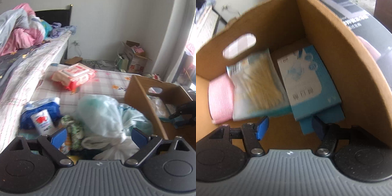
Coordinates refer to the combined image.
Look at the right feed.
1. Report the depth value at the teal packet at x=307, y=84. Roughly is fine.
6 inches.
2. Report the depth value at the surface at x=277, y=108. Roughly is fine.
7 inches.
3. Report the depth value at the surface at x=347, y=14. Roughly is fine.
11 inches.
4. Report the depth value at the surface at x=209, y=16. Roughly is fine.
31 inches.
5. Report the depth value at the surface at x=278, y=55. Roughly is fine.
8 inches.
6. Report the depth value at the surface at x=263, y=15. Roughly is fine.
5 inches.
